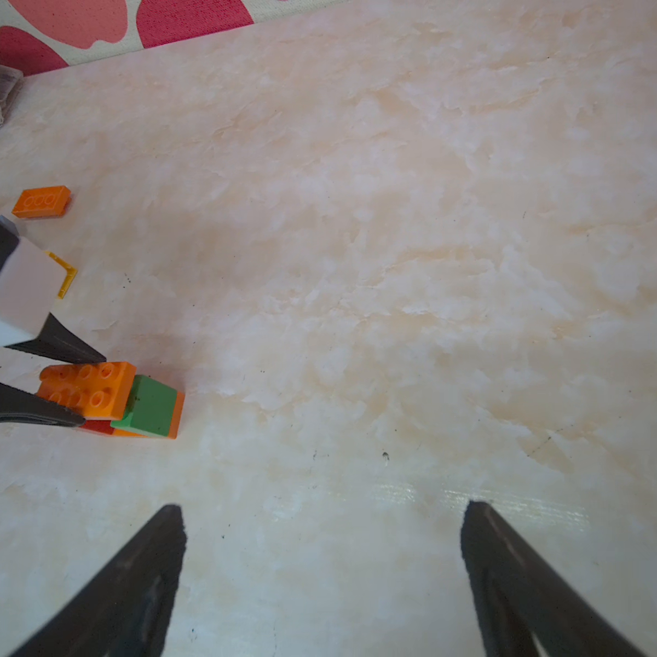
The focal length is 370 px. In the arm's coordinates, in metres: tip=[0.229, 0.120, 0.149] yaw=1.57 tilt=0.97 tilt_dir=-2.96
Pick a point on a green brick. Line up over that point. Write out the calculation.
Green brick: at (151, 405)
Going straight down, the gripper lands at: (381, 525)
Error right in the image ≈ -0.146 m
Error up in the image ≈ 0.064 m
Image right, in the arm's axes = (cos(yaw), sin(yaw)) = (cos(1.57), sin(1.57)) = (0.001, 1.000)
Image up, in the arm's axes = (-sin(yaw), cos(yaw)) = (-1.000, 0.001)
Move = error right * image right + error up * image up = -0.146 * (0.001, 1.000) + 0.064 * (-1.000, 0.001) = (-0.064, -0.146) m
New position = tip + move = (0.229, 0.120) + (-0.064, -0.146) = (0.165, -0.026) m
Distance to move = sqrt((-0.064)^2 + (-0.146)^2) = 0.159 m
Lined up to begin with (within 0.02 m)? 0.159 >= 0.02, so no
